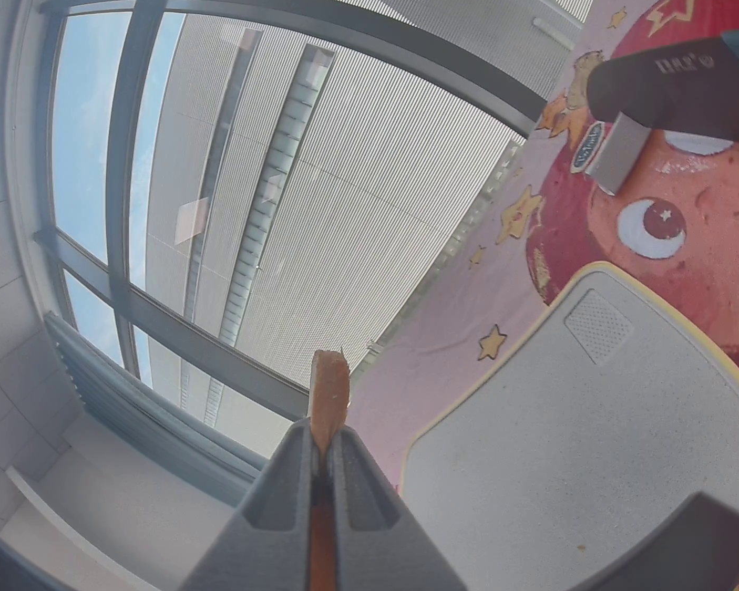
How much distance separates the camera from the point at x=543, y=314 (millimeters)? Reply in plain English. The point at x=543, y=314 appears at a camera distance of 207 millimeters.
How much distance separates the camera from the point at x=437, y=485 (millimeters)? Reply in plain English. The point at x=437, y=485 appears at a camera distance of 209 millimeters.
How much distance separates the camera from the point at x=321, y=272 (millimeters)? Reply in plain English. The point at x=321, y=272 appears at a camera distance of 1006 millimeters.
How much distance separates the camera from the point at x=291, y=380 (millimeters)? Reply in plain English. The point at x=291, y=380 appears at a camera distance of 1337 millimeters.
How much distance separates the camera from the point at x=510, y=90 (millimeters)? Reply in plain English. The point at x=510, y=90 appears at a camera distance of 523 millimeters.
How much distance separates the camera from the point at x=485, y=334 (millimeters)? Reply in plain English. The point at x=485, y=334 appears at a camera distance of 279 millimeters.
